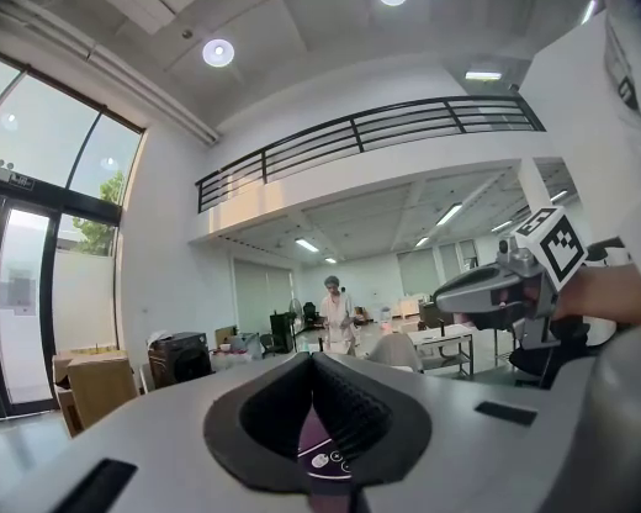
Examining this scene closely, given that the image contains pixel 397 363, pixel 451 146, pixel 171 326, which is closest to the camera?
pixel 397 363

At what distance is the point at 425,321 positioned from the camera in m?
4.315

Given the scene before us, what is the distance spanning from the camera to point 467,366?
1830 mm

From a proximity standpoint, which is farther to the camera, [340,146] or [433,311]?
[433,311]

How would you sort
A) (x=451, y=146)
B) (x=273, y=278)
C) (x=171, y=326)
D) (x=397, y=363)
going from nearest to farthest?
1. (x=397, y=363)
2. (x=451, y=146)
3. (x=171, y=326)
4. (x=273, y=278)

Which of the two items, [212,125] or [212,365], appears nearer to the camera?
[212,365]

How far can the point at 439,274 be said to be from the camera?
213.40 inches

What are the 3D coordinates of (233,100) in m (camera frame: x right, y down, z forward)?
(-1.813, -3.391, 3.099)

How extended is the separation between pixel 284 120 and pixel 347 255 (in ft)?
13.834

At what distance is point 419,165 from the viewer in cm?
199.0

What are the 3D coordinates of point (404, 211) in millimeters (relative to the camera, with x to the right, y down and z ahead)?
(1661, -889, 3470)

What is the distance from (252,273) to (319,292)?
2.495 metres

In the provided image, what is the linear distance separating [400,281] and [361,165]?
14.644ft

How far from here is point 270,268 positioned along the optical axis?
5.549m

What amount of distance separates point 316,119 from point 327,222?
1.934m

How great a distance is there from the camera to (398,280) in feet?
18.637

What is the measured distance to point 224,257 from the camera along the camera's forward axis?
3.739 meters

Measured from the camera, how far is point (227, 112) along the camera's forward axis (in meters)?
3.140

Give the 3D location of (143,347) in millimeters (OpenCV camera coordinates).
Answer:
(-2380, 1220, 1740)

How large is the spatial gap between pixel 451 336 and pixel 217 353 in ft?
10.247

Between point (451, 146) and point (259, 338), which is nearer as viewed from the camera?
point (451, 146)

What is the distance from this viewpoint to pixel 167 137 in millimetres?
2561

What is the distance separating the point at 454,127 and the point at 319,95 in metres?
2.298
